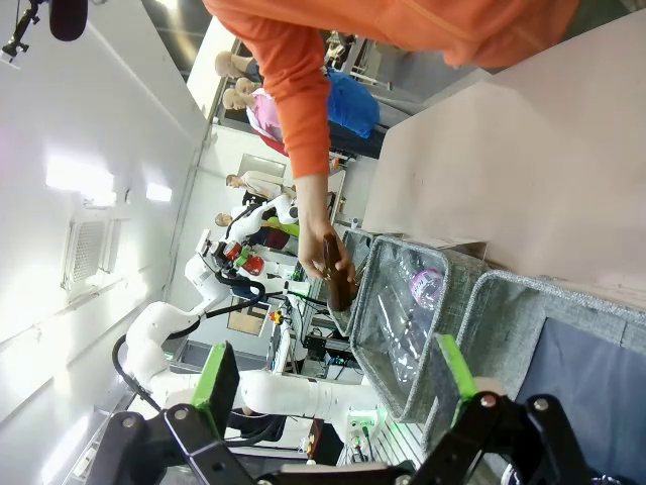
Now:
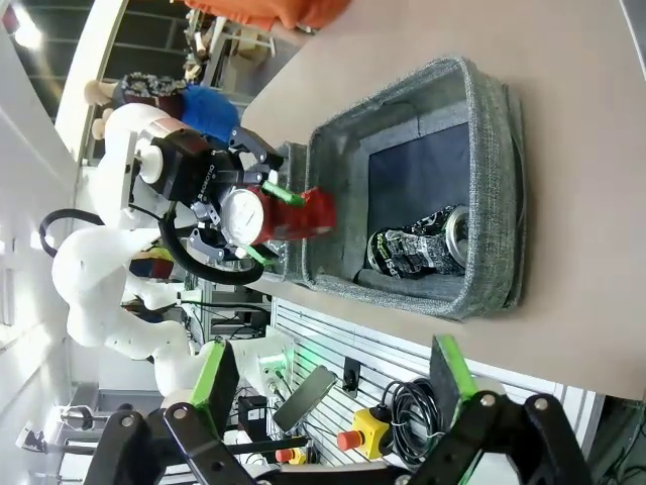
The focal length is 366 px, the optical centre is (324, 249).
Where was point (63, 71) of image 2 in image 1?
[200, 28]
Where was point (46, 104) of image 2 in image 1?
[177, 59]
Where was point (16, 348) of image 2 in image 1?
[110, 293]
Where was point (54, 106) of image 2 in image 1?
[186, 62]
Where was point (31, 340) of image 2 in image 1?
[128, 286]
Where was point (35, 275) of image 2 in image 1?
[145, 224]
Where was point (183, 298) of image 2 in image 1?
[290, 289]
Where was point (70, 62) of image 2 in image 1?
[208, 21]
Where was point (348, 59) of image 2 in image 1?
[540, 139]
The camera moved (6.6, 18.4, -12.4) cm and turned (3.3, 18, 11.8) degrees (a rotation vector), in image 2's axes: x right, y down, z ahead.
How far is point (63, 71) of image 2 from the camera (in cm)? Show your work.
Match in image 1: (200, 28)
Lens distortion: too large to triangulate
Depth ≈ 378.7 cm
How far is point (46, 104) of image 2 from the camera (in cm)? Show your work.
Match in image 1: (177, 59)
Lens distortion: too large to triangulate
Depth ≈ 365.0 cm
